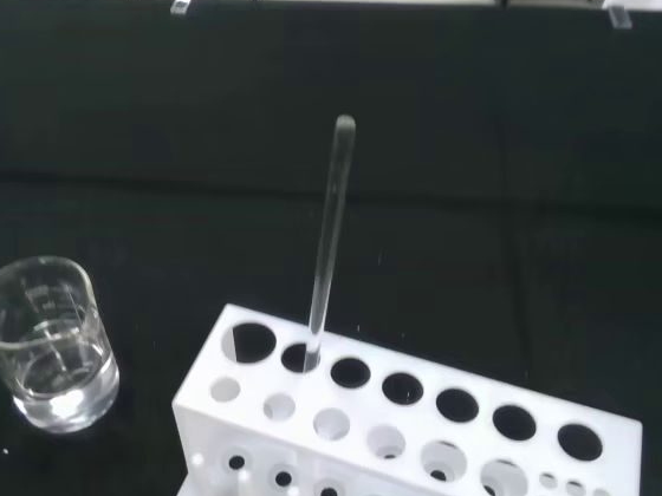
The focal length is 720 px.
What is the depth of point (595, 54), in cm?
76.2
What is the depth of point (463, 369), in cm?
49.1
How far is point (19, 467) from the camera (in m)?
0.45
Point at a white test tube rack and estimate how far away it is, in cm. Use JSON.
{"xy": [402, 419], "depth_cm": 36.5}
